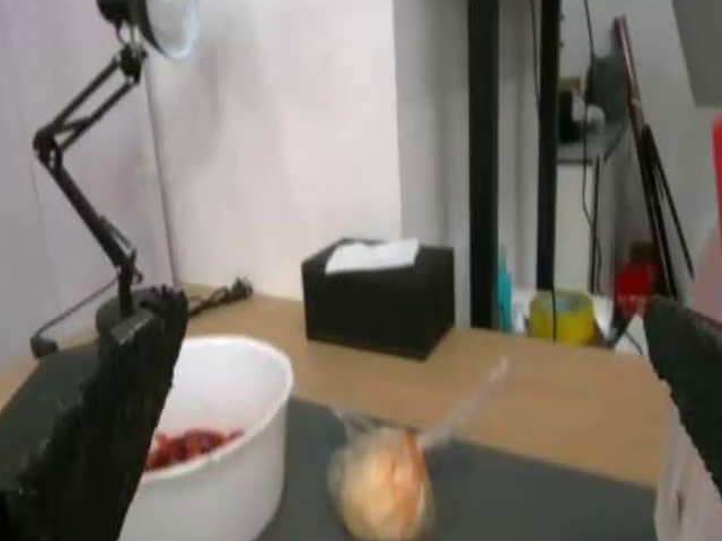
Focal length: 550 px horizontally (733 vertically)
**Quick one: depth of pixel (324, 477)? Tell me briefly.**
Pixel (324, 477) is at a depth of 56.1 centimeters.

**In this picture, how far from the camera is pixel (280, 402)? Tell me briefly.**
The camera sees pixel (280, 402) at a depth of 48.4 centimeters.

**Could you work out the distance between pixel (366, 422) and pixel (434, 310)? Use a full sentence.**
A string stretched from pixel (366, 422) to pixel (434, 310) would measure 19.4 centimeters.

